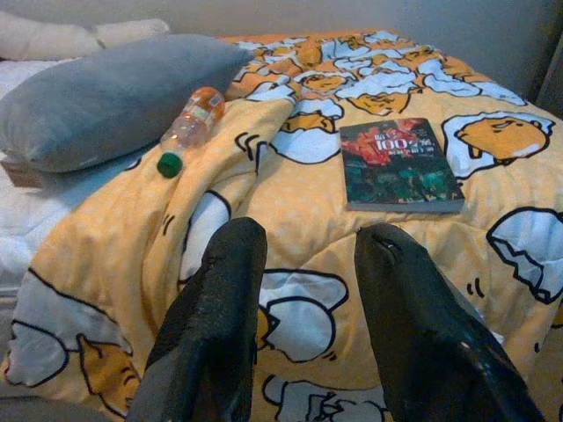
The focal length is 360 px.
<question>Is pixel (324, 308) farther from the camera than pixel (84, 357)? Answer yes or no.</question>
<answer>no</answer>
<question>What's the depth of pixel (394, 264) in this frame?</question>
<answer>75 millimeters</answer>
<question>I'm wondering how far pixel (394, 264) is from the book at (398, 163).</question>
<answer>472 millimeters</answer>
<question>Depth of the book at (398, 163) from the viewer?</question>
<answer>519 millimeters</answer>
